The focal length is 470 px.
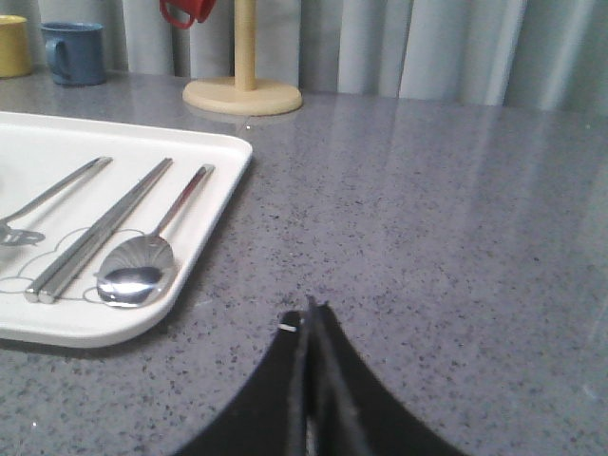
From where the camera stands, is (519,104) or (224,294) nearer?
(224,294)

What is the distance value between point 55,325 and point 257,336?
0.09 meters

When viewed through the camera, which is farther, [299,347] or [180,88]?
[180,88]

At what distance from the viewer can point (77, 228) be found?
0.29 meters

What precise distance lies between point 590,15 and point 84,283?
658 mm

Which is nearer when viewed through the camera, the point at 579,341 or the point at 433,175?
the point at 579,341

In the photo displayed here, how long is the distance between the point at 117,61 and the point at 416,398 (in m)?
0.66

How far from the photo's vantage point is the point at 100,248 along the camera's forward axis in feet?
0.91

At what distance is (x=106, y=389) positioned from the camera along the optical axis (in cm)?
19.0

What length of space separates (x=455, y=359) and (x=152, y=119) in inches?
15.82

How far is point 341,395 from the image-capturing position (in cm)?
7.6

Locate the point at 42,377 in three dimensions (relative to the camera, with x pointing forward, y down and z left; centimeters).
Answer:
(19.4, 6.6, 10.6)

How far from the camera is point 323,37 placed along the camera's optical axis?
2.156 feet

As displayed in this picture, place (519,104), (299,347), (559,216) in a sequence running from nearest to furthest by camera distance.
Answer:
(299,347) < (559,216) < (519,104)

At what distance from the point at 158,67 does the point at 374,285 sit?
0.55 metres

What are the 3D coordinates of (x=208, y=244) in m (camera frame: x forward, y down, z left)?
(0.290, 0.017, 0.057)

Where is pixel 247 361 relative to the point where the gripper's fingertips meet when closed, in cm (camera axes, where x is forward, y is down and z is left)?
(9.2, 3.2, 2.7)

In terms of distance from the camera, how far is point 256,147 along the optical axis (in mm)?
448

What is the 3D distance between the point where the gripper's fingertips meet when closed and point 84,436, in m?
0.11

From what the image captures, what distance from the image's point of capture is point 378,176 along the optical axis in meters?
0.41

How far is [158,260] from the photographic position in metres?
0.25

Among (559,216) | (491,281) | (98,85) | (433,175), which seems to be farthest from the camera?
(98,85)

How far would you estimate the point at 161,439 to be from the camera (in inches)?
6.81

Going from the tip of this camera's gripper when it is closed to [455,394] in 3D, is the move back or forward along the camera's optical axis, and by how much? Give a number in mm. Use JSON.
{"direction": "forward", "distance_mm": 84}

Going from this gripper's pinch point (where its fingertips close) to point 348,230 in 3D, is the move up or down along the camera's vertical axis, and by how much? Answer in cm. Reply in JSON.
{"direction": "up", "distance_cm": 2.3}

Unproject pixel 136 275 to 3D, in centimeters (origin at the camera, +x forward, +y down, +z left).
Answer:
(24.3, 3.0, 8.5)

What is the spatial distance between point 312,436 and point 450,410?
0.375 ft
